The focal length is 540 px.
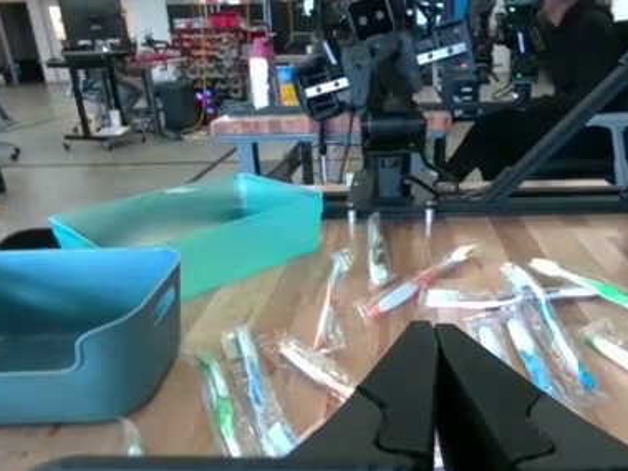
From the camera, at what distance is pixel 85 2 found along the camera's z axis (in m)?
4.888

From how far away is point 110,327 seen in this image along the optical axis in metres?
0.355

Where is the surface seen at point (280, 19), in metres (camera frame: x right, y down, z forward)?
(-0.260, -1.827, 4.707)

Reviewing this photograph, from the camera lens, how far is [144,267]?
1.575 ft

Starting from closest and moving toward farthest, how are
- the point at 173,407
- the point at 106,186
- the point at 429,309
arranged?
the point at 173,407 < the point at 429,309 < the point at 106,186

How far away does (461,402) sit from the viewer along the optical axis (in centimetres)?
7.6

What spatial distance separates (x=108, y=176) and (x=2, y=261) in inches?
177.30

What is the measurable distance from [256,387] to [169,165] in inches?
186.47

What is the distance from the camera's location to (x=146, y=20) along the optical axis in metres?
4.967

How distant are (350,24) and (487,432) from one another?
1.845ft

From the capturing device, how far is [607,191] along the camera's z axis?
0.739 metres

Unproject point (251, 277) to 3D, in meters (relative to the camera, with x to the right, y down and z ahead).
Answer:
(-0.067, 0.047, 0.604)

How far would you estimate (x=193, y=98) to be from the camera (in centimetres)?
520.0

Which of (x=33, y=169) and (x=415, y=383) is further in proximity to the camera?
(x=33, y=169)

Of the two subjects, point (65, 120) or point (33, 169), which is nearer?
point (33, 169)

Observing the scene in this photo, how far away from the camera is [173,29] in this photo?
4.955 metres

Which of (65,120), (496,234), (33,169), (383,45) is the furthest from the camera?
(65,120)

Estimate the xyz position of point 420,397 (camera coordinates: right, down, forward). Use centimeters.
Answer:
(1.5, 2.2, 7.1)

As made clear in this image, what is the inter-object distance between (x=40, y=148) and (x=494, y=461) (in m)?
6.186

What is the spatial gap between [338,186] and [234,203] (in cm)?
16.7

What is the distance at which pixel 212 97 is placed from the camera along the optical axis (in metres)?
5.098

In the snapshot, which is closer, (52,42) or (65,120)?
(52,42)

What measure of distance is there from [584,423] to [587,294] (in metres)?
0.484
